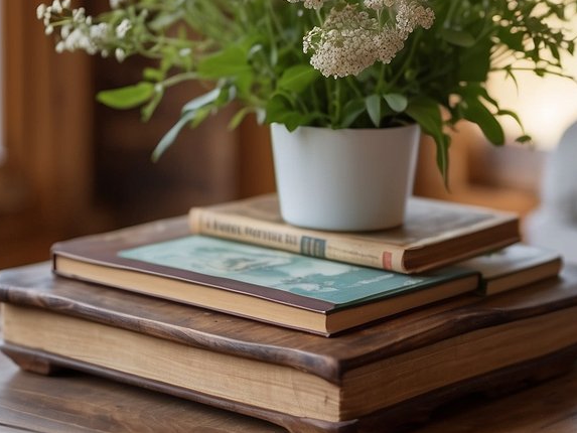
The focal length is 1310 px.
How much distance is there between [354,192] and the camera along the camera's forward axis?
128 centimetres

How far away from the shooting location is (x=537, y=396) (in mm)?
1238

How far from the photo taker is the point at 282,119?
1.26m

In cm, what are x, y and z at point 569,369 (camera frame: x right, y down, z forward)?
(28, 15, 132)

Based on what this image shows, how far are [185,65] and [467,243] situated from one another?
0.34 meters

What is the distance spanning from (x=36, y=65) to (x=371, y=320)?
175 centimetres

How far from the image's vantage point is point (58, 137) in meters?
2.82

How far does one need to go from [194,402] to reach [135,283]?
13 centimetres

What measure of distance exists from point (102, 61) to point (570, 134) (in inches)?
49.2

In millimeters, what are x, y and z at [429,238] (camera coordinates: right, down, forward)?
(136, 21, 1263)

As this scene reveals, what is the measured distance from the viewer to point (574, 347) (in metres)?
1.32

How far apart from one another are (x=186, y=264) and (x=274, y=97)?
0.18 m

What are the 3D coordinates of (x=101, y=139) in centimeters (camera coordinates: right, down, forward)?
(-42, -17, 293)

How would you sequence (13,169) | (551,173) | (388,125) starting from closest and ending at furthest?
(388,125) < (551,173) < (13,169)

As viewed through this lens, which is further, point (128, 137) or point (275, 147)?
point (128, 137)

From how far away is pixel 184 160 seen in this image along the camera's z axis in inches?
113

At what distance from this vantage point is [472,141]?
3096 millimetres

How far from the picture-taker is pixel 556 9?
50.5 inches

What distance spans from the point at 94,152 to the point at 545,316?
1.81m

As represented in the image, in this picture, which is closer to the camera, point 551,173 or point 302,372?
point 302,372

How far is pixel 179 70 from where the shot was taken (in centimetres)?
290

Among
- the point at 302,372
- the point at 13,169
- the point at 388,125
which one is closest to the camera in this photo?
the point at 302,372

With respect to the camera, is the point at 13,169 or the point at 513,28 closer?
the point at 513,28
